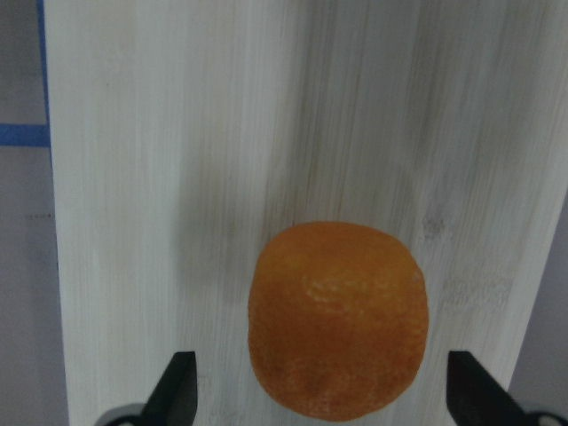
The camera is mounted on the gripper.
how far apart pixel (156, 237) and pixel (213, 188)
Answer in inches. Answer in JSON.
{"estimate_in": 1.4}
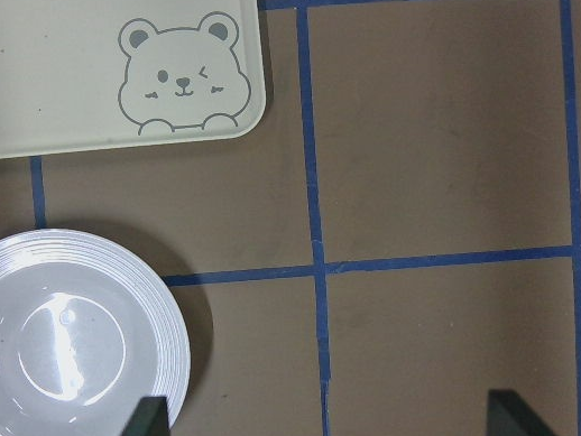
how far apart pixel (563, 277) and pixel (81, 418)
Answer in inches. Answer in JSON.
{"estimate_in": 18.0}
